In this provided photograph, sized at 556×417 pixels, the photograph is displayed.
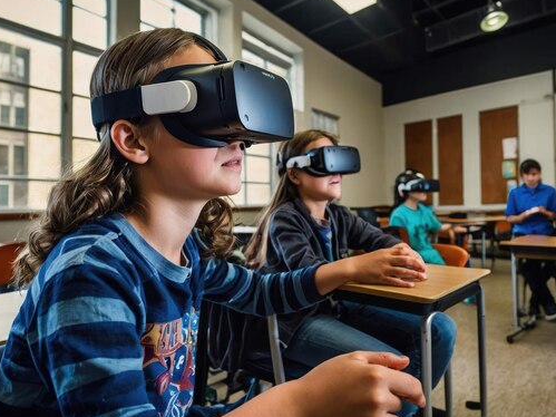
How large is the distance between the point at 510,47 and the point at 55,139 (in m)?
7.65

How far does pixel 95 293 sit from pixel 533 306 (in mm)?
3753

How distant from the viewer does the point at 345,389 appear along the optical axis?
45 cm

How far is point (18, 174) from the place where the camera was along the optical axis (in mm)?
3399

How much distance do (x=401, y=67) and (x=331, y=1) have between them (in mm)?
3335

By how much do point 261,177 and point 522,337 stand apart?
4.37 meters

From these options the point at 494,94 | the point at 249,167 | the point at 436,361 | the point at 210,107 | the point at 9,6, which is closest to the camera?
the point at 210,107

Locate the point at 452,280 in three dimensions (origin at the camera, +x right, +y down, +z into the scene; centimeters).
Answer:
(56, 23, 122)

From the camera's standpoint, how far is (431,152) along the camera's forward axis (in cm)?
806

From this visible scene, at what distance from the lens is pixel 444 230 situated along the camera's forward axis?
3.88 m

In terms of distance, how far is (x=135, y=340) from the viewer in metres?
0.45

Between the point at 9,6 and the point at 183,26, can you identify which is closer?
the point at 9,6

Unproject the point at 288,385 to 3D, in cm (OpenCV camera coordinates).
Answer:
(1, 23, 48)

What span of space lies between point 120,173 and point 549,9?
6792mm

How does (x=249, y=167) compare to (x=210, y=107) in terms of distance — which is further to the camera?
(x=249, y=167)

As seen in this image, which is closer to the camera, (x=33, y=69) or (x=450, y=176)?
(x=33, y=69)

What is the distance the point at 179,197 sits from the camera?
0.64 m

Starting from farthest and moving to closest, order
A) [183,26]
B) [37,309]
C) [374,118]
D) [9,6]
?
[374,118] → [183,26] → [9,6] → [37,309]

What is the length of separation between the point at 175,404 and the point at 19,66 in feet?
13.1

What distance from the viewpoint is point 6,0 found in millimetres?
3293

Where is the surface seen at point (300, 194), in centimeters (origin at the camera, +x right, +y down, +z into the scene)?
(9, -6, 158)

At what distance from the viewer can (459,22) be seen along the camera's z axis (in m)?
5.94

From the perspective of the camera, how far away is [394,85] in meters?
8.62
